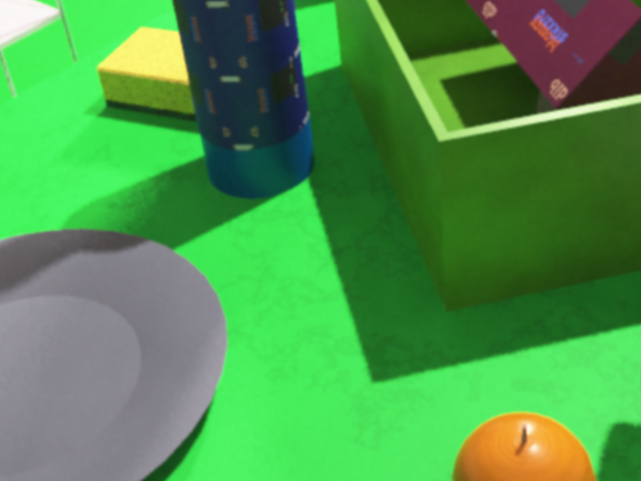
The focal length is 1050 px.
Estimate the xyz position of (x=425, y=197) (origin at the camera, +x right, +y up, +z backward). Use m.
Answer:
(0.060, 0.025, -0.602)

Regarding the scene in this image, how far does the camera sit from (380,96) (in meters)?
0.683

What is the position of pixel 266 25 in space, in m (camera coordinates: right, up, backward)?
(-0.033, 0.131, -0.638)

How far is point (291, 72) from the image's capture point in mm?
671

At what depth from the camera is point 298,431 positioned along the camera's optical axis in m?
0.553

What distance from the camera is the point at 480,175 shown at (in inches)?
21.77

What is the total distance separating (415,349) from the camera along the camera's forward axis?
589 mm

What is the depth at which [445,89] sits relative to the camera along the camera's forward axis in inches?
31.11

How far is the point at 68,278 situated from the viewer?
0.656 metres

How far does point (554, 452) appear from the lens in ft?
1.488

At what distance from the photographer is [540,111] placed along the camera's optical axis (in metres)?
0.718

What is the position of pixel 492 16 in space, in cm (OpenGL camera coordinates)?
(12.0, 15.6, -72.6)
